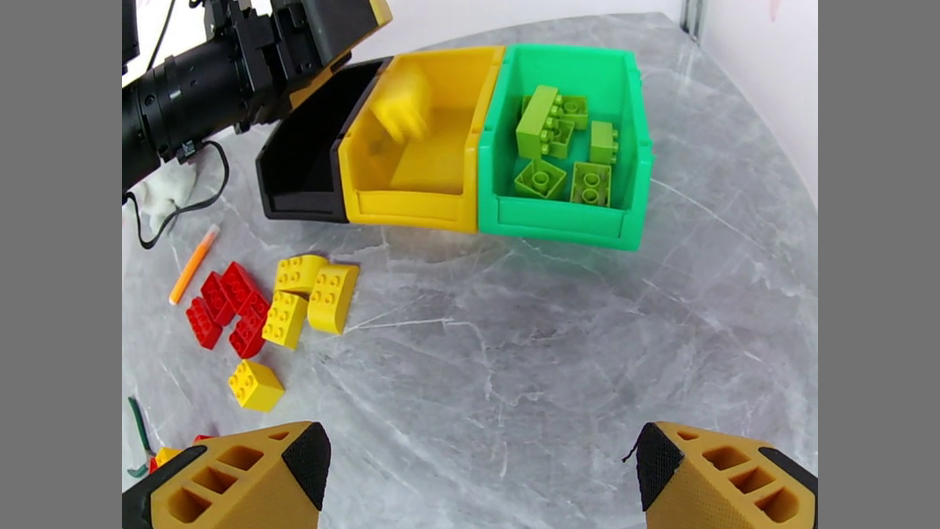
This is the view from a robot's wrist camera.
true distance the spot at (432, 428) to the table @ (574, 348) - 0.12 m
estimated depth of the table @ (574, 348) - 0.25 m
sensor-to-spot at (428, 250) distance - 0.31 m
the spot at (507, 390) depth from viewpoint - 0.25 m
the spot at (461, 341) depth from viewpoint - 0.27 m
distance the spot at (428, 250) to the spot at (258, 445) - 0.25 m
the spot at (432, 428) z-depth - 0.25 m
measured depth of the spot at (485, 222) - 0.27 m
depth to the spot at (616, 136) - 0.29 m
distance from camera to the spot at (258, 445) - 0.07 m
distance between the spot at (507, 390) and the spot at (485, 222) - 0.12 m
